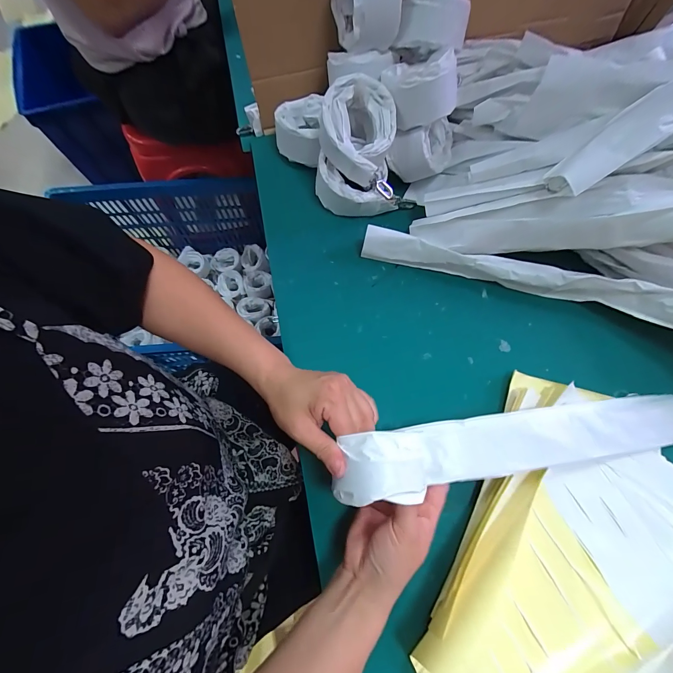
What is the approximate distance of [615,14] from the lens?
49.0cm

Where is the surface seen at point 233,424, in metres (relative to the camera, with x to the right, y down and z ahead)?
(-0.142, 0.121, 0.438)

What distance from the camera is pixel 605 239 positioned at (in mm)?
356

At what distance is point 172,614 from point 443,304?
391mm

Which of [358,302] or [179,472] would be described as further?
[358,302]

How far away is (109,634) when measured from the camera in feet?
0.539

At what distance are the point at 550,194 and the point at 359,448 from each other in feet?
1.158

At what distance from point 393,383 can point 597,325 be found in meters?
0.277

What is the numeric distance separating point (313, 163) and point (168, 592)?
0.493m

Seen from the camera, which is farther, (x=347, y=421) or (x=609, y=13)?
(x=609, y=13)

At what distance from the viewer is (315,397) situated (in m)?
0.277

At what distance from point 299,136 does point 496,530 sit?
1.709 ft

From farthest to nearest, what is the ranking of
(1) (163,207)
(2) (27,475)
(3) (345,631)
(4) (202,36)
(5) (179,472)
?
(1) (163,207), (4) (202,36), (3) (345,631), (5) (179,472), (2) (27,475)

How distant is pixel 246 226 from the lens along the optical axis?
1103mm

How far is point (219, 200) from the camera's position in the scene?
0.935 meters

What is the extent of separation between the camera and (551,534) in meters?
0.337

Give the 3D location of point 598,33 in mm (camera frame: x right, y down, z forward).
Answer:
(418, -484, 508)

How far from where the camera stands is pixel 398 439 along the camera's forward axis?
0.261 meters

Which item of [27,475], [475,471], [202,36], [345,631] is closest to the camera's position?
[27,475]

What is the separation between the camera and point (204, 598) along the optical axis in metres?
0.217

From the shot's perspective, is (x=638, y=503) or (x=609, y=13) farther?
(x=609, y=13)

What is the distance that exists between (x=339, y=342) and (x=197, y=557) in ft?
0.844

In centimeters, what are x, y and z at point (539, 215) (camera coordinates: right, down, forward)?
(23.6, -14.0, 37.0)
